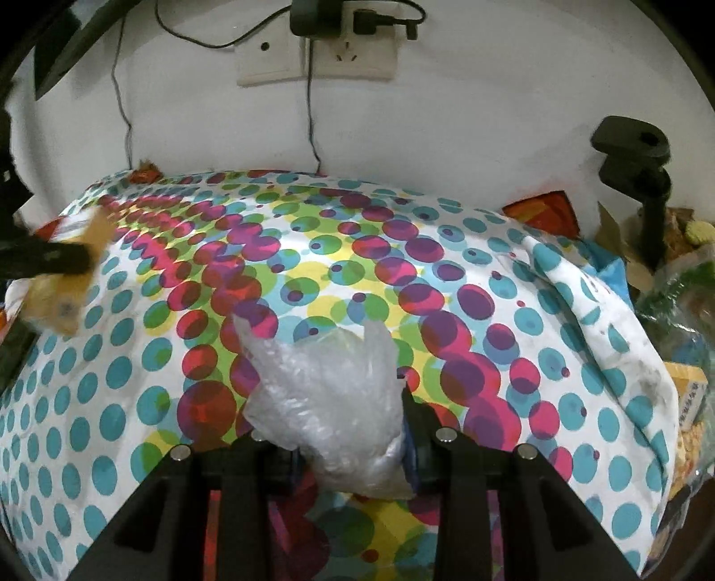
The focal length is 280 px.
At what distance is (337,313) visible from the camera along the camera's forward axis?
0.16 meters

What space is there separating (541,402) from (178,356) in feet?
0.69

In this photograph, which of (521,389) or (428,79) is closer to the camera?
(521,389)

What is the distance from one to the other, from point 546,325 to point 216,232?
0.27m

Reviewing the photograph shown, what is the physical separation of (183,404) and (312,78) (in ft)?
0.95

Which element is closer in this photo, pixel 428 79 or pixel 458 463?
pixel 458 463

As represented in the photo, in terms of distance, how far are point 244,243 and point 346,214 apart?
90 mm

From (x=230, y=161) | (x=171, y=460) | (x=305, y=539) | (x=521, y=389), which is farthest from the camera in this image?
(x=230, y=161)

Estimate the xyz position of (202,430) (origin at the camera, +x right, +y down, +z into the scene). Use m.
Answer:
(-0.074, 0.060, 0.111)

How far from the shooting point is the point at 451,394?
5.02 inches

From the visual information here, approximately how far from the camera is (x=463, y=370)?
13.6 cm

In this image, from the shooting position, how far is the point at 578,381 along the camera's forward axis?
0.13 meters

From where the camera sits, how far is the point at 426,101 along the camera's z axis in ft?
0.63

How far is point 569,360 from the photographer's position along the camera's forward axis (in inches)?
5.40

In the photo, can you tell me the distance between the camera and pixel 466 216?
0.24 m

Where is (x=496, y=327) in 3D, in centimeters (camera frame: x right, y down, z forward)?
(8.9, 1.2, 15.5)

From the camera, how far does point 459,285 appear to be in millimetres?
176

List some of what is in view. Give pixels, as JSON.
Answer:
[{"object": "black stand", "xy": [639, 178]}, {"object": "crumpled clear plastic bag", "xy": [325, 393]}]
